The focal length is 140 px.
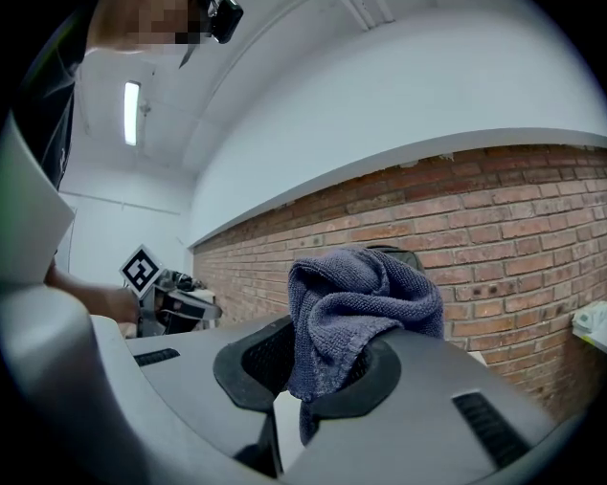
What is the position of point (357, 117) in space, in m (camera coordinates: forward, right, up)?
(0.439, 0.207, 0.495)

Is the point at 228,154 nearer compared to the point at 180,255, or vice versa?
the point at 228,154

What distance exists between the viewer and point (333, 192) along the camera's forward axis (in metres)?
0.640

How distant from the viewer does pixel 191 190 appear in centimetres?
275.1

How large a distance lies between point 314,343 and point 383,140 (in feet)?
1.821

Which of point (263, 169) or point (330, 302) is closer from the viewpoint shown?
point (330, 302)

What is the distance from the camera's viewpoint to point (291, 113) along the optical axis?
0.721m

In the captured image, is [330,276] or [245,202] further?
[245,202]

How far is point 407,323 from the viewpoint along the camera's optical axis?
0.066 metres

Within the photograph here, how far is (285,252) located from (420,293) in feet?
2.448

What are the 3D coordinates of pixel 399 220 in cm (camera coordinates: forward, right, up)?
(44.9, 33.9, 7.7)

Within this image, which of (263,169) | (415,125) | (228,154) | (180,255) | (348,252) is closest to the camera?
(348,252)

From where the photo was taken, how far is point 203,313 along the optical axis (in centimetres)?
23.7

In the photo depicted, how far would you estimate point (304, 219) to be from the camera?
736mm

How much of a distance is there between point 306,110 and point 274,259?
88.3 cm

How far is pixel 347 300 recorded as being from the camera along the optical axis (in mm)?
74

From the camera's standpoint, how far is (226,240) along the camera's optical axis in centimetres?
139.2

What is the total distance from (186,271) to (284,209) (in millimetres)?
2912

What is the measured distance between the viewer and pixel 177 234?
2487mm

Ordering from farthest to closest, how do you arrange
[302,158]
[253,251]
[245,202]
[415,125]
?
[253,251], [245,202], [302,158], [415,125]

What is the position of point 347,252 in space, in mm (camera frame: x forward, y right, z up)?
(91, 28, -6)

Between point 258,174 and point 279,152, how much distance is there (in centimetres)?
20.3

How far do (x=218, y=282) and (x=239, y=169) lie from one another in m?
1.170
